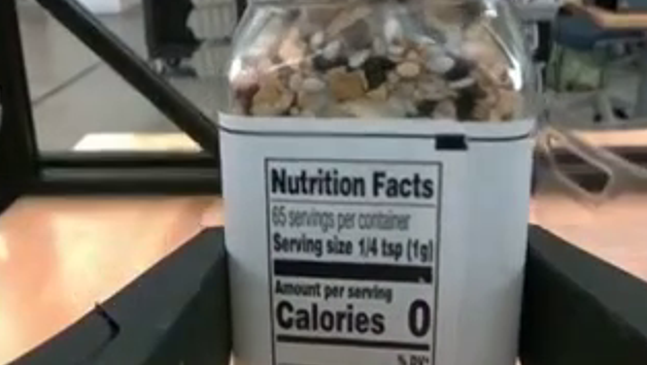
distance camera the surface at 268,29 Answer: It's roughly 86 mm from the lens.
Say whether the surface at 305,13 is located less than 200 mm from the camera that shot this. Yes or no? Answer: yes
Which has the larger depth value, the surface at 341,198 or the surface at 73,221? Answer: It would be the surface at 73,221.
what's the real distance the surface at 341,198 to the surface at 73,221 Answer: They're about 537 mm apart.
camera to the surface at 182,275 distance pls Answer: Estimated at 85 mm.
How much distance lies between the surface at 406,242 and the surface at 268,29, point to point? Answer: Looks like 33 mm.
how far the surface at 182,275 from the surface at 305,13 Answer: Approximately 37 mm.
